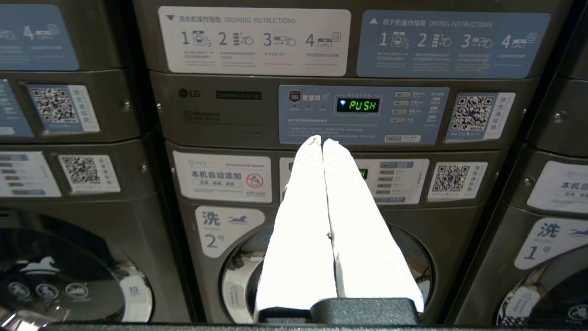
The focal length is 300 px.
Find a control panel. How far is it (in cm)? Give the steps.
Position in the image: (363, 115)
Opposite edges: (279, 114), (442, 116)
Span in the image = sqrt((442 - 279)**2 + (116 - 114)**2) = 163 px
True span ~ 27.6 cm
Depth = focal length * true span / span in the image = 300 * 27.6 / 163 = 50.8 cm
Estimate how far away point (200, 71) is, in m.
0.477
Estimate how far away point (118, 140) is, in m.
0.565
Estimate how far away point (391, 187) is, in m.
0.582
